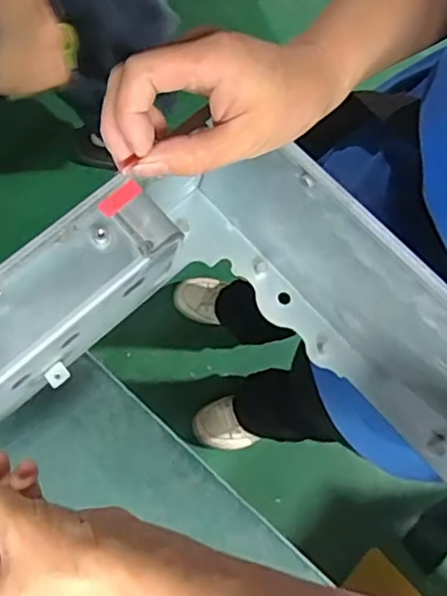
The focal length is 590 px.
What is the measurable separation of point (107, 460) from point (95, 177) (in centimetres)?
93.9

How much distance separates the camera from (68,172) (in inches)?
50.01

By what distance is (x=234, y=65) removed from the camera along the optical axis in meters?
0.24

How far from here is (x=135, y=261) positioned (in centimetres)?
29.6

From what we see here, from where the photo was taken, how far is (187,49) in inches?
9.34

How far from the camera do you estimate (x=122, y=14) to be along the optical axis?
64.6 centimetres

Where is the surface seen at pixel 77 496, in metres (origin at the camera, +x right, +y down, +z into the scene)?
(-0.109, 0.140, 0.443)

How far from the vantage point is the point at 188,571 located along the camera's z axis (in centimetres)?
28.2

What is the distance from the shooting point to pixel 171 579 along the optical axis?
0.909 ft

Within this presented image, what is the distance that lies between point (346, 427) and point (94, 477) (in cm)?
22.7

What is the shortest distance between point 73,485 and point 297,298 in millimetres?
210

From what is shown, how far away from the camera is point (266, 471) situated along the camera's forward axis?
46.47 inches

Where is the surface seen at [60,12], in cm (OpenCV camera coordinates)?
(-17.7, -31.3, 58.4)

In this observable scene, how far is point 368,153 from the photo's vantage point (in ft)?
1.37

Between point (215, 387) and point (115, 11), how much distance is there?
0.77 metres

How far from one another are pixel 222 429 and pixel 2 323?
91.7cm

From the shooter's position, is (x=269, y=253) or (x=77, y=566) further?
(x=269, y=253)

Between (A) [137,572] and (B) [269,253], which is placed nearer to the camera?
(A) [137,572]

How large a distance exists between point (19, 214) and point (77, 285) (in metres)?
1.04

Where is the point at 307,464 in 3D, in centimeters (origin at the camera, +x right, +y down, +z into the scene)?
(14.0, 29.3, 119.3)
